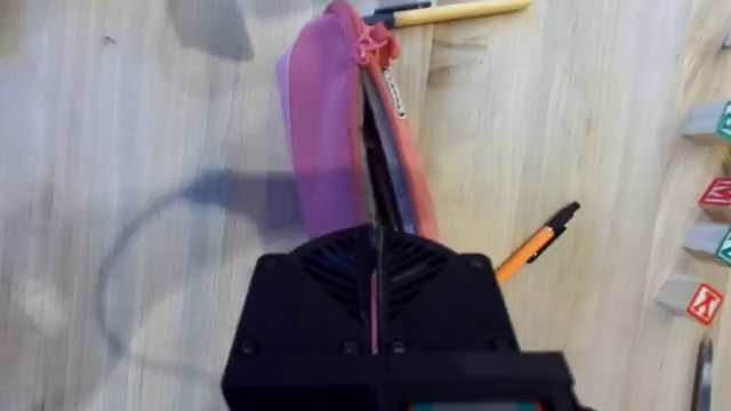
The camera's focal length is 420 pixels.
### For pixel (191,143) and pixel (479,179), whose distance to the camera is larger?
Pixel (479,179).

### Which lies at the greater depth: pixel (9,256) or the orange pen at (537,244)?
The orange pen at (537,244).

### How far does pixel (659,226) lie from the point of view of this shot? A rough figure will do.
0.37 m.

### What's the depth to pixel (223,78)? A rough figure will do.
0.29 m.

